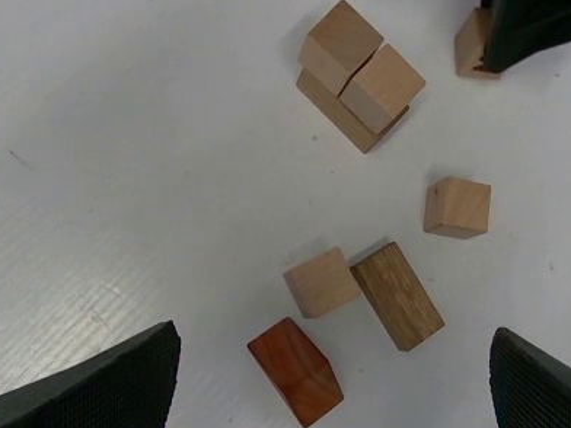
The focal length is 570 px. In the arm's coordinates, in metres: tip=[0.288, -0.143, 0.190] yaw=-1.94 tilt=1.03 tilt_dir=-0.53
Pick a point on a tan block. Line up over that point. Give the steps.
Tan block: pixel (322, 283)
Going straight down, the gripper lands at: (262, 339)
Error right in the image: about 0.029 m
Error up in the image: about 0.031 m
Image right, in the arm's axes = (cos(yaw), sin(yaw)) = (cos(-1.94), sin(-1.94)) = (-0.361, -0.933)
Image up, in the arm's axes = (-sin(yaw), cos(yaw)) = (0.933, -0.361)
Move = error right * image right + error up * image up = 0.029 * (-0.361, -0.933) + 0.031 * (0.933, -0.361) = (0.018, -0.038) m
Target = tip + move = (0.288, -0.143) + (0.018, -0.038) = (0.306, -0.181) m
Distance to move = sqrt(0.018^2 + (-0.038)^2) = 0.042 m
Lined up before moving (within 0.02 m)? 0.042 >= 0.02, so no
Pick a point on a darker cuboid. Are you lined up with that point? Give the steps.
Darker cuboid: pixel (398, 296)
Going straight down, the gripper lands at: (262, 339)
Error right in the image: about 0.078 m
Error up in the image: about 0.027 m
Image right, in the arm's axes = (cos(yaw), sin(yaw)) = (cos(-1.94), sin(-1.94)) = (-0.361, -0.933)
Image up, in the arm's axes = (-sin(yaw), cos(yaw)) = (0.933, -0.361)
Move = error right * image right + error up * image up = 0.078 * (-0.361, -0.933) + 0.027 * (0.933, -0.361) = (-0.003, -0.083) m
Target = tip + move = (0.288, -0.143) + (-0.003, -0.083) = (0.285, -0.226) m
Distance to move = sqrt((-0.003)^2 + (-0.083)^2) = 0.083 m
Lined up (within 0.02 m)? 0.083 >= 0.02, so no
